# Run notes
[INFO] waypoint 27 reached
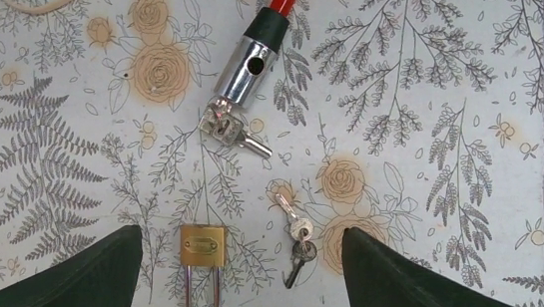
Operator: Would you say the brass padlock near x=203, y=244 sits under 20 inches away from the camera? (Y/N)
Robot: Y
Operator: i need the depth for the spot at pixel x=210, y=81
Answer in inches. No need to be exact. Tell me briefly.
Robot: Looks like 11 inches.
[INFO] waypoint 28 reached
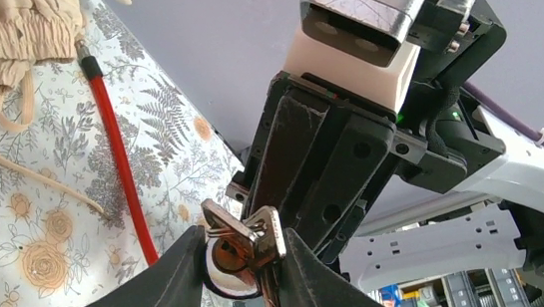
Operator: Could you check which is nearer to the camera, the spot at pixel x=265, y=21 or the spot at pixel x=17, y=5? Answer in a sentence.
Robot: The spot at pixel x=17, y=5 is nearer the lens.
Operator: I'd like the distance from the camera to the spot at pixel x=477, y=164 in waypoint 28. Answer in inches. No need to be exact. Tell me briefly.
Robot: Roughly 12 inches.
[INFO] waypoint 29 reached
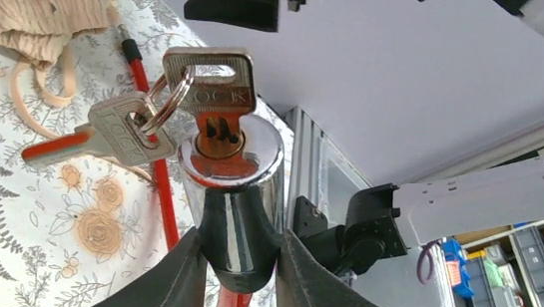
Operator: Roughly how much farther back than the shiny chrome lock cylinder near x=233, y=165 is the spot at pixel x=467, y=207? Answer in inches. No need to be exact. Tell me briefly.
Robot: About 14 inches further away.
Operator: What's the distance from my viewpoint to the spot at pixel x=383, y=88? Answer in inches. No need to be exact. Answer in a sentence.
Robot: The spot at pixel x=383, y=88 sits about 30 inches away.
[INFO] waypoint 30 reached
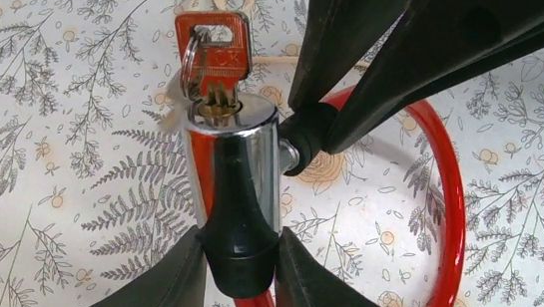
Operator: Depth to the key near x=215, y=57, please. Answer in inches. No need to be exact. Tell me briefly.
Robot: 5 inches from the camera.
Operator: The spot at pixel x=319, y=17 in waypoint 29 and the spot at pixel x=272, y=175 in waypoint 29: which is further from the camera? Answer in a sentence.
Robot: The spot at pixel x=319, y=17 in waypoint 29 is deeper.
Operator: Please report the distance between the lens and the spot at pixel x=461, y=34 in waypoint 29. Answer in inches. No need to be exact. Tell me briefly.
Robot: Around 27 inches.
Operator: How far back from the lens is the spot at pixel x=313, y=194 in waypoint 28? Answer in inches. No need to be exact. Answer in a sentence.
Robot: It's roughly 8 inches from the lens.
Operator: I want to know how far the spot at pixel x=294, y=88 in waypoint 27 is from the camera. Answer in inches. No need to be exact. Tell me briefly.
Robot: Maybe 11 inches.
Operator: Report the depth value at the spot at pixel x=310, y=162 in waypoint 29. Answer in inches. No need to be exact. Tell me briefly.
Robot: Somewhere near 29 inches.
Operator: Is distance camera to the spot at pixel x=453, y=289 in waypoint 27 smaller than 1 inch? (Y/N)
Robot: N
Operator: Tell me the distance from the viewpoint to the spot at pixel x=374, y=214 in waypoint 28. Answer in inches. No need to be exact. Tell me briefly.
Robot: 36 inches, roughly.
